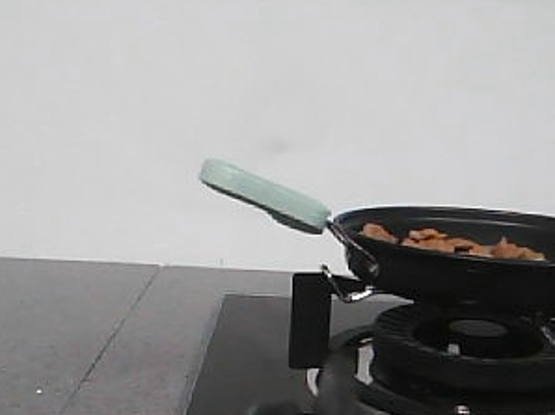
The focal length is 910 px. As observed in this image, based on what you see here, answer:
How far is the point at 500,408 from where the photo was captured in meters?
0.418

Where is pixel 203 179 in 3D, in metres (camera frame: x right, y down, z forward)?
(-0.032, -0.012, 0.406)

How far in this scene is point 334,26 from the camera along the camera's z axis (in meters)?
0.713

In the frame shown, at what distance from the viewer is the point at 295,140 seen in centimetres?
73.1

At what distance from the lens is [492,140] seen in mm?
727

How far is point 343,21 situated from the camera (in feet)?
2.334

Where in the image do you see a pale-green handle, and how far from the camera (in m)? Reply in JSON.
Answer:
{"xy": [263, 194], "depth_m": 0.407}

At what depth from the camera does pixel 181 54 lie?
0.719 metres

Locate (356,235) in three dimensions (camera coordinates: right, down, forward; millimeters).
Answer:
(37, 13, 428)

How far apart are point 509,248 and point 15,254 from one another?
16.49 inches

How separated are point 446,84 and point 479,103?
31 millimetres

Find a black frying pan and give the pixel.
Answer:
(498, 255)

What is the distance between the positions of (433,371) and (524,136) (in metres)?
0.348

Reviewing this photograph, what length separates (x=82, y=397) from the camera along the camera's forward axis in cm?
46.5

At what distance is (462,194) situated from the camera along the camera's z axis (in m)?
0.736

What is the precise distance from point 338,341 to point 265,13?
0.320 m

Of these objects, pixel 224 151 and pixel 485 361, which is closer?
pixel 485 361

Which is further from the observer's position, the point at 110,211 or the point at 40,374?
the point at 110,211

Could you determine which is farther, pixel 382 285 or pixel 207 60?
pixel 207 60

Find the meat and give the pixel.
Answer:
[455,242]
